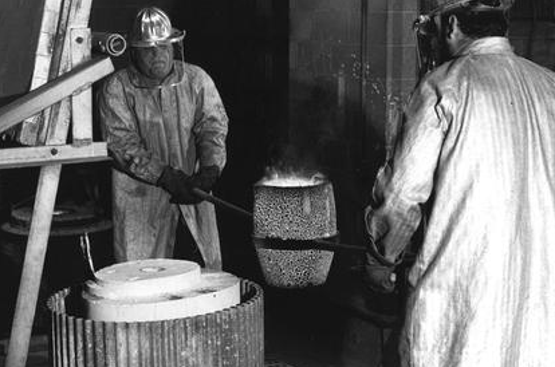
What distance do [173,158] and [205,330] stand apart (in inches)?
101

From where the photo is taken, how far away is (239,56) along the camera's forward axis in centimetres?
916

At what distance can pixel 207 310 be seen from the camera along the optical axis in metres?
3.48

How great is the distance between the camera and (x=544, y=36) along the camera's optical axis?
31.1 feet

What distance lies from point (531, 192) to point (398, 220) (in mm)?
390

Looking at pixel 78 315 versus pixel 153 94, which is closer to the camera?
pixel 78 315

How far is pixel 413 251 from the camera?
363 cm

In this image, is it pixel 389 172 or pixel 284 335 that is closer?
pixel 389 172

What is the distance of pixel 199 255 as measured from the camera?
6011 millimetres

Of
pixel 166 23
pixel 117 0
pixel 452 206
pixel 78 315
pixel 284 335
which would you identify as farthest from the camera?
pixel 117 0

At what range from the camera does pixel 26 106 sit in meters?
3.48

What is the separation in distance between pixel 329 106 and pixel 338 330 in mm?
1663

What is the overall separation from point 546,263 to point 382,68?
4048mm

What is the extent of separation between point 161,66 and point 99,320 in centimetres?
250

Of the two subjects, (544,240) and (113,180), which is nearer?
(544,240)

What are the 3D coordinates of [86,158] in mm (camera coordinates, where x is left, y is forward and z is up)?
(649, 3805, 84)

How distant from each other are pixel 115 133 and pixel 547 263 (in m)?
3.03

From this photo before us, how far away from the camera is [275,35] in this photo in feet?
28.8

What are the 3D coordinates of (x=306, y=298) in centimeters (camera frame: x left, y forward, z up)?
(-18, 713, -73)

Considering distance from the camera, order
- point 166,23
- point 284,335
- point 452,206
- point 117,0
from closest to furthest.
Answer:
1. point 452,206
2. point 166,23
3. point 284,335
4. point 117,0

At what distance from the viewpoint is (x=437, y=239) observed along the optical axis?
10.5ft

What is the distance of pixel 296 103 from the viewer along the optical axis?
7.88 metres

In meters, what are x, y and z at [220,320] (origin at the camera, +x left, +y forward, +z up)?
(0.17, 3.42, -0.42)
